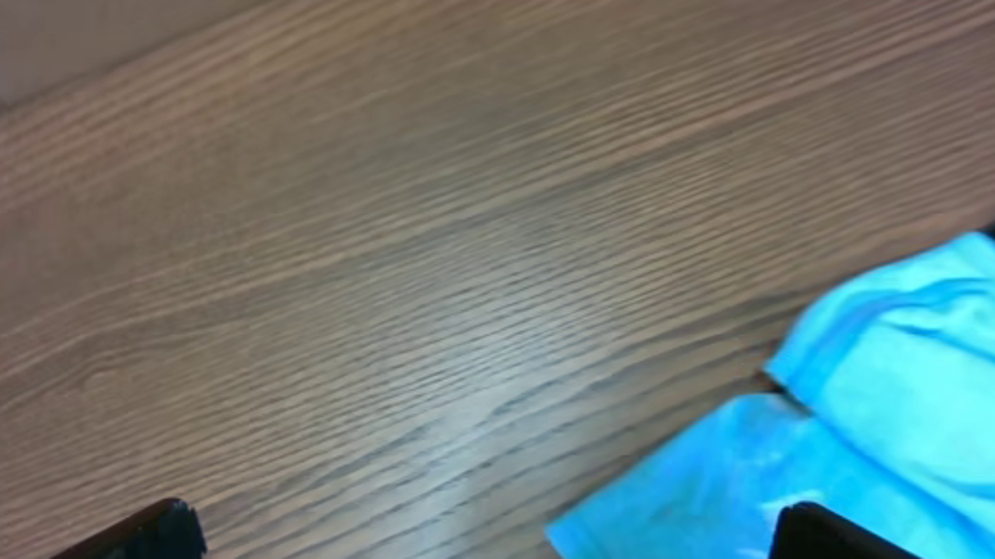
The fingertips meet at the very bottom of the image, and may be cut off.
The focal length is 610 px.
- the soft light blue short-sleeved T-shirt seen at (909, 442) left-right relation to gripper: right
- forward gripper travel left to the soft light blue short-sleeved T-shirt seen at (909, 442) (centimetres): 12.2
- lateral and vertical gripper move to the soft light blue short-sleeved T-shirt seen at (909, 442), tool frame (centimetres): 16.4 to the right, then 7.4 down
